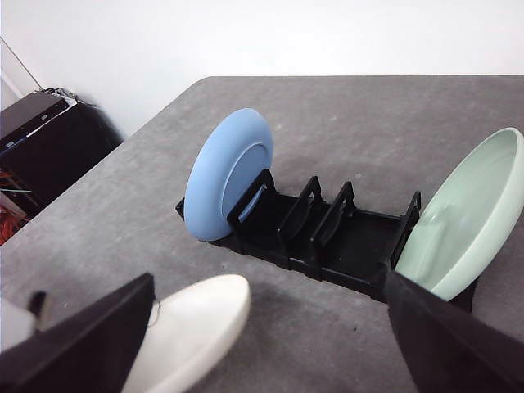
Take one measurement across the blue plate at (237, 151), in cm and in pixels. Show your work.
True size ≈ 18.3 cm
Opposite edges: (190, 233), (261, 116)
Apparent size = √((261 - 190)² + (233 - 116)²) = 137 px
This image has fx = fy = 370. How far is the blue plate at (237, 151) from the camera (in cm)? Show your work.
Depth = focal length · true size / apparent size = 370 · 18.3 / 137 = 49.4 cm
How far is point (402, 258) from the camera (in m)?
0.43
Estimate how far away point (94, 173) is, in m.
0.90
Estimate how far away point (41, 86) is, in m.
1.92
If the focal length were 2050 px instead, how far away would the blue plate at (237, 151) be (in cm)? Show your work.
Depth = focal length · true size / apparent size = 2050 · 18.3 / 137 = 273.8 cm
